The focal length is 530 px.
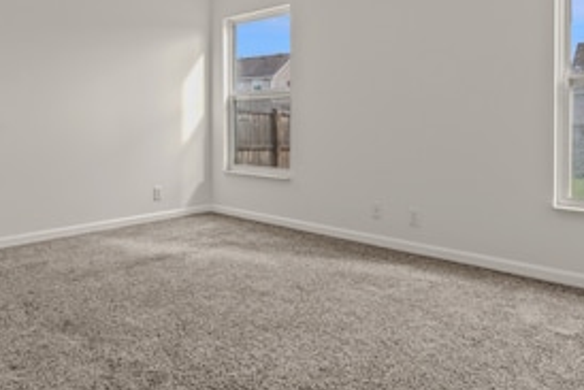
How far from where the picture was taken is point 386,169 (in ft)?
14.0

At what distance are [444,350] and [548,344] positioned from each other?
0.49 metres

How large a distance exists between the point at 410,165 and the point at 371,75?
2.56 feet

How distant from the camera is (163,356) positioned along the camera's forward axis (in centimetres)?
232

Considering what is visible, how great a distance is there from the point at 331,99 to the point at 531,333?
2.49 meters

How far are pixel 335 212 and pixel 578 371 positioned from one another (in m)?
2.52

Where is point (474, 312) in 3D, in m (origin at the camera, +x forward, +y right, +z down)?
(2.95, 0.93, 0.57)

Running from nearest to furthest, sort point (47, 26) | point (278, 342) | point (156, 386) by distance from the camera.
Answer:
point (156, 386), point (278, 342), point (47, 26)

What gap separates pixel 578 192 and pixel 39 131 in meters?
3.92

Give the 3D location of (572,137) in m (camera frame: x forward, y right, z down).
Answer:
(3.41, 1.72, -0.39)

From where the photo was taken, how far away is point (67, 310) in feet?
9.26

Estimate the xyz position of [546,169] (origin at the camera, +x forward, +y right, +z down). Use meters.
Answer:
(3.45, 1.58, -0.20)

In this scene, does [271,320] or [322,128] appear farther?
[322,128]

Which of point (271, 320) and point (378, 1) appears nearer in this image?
point (271, 320)

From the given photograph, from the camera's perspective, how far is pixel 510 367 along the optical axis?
2.33 metres

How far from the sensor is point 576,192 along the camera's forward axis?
3.44m

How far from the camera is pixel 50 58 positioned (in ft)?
13.6

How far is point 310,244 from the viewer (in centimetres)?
438

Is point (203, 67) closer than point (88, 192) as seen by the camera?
No

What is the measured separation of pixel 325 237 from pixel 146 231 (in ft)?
5.13

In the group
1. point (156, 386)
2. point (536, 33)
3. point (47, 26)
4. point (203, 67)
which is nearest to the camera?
point (156, 386)

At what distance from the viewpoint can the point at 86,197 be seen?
4532mm

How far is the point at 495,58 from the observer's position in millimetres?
3563
